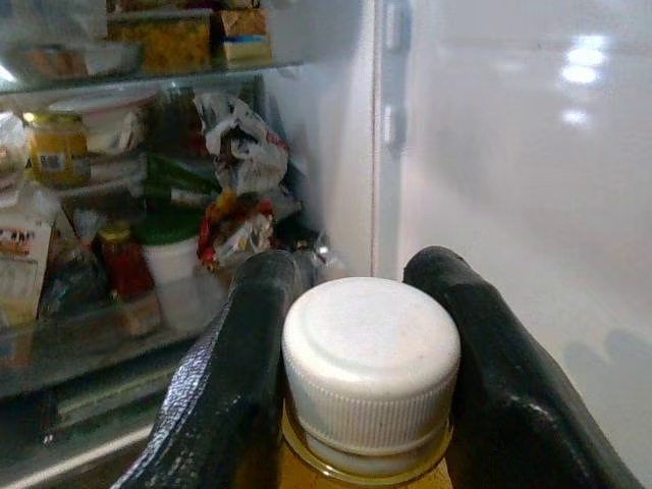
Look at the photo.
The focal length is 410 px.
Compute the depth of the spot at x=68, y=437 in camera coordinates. Maybe 48.5 centimetres.
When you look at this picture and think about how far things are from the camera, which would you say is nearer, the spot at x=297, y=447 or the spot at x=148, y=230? The spot at x=297, y=447 sits closer.
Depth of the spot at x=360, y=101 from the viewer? It's roughly 42.0 centimetres from the lens.
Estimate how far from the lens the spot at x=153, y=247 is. About 53.0 centimetres.
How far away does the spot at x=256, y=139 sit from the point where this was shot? The depth is 54.9 centimetres.
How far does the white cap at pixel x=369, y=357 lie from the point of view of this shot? Depth: 6.1 centimetres.
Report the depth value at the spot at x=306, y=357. Estimated at 6.2 centimetres.
